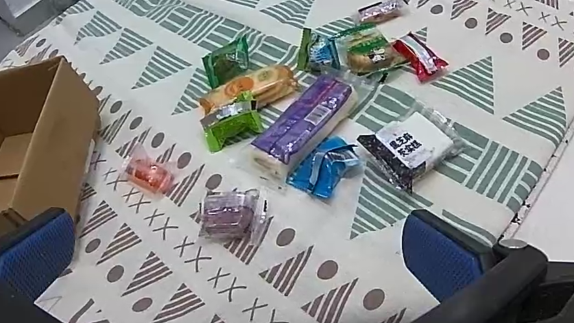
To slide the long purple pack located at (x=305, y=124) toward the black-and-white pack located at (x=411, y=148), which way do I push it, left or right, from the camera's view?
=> right
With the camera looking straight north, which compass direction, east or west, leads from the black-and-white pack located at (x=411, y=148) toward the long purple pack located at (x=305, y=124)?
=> west
